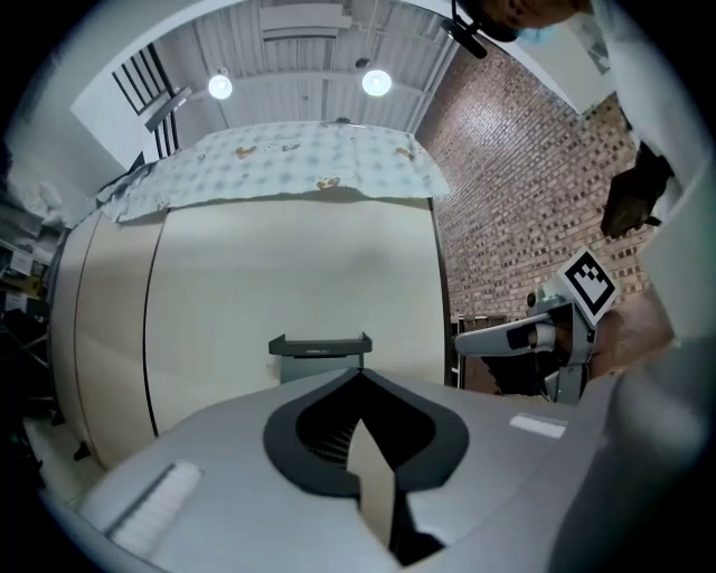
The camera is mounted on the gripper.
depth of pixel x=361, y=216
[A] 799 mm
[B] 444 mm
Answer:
[B]
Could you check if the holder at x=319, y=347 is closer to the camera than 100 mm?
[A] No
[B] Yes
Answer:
[A]
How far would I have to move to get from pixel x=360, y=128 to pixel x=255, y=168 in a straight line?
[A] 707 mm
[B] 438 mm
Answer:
[B]
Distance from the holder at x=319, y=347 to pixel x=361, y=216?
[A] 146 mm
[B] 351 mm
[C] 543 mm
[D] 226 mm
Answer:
[B]
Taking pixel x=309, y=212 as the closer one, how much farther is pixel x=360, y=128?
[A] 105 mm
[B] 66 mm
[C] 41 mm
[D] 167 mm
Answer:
[A]
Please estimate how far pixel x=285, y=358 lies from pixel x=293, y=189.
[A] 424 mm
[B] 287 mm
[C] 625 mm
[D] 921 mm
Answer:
[A]
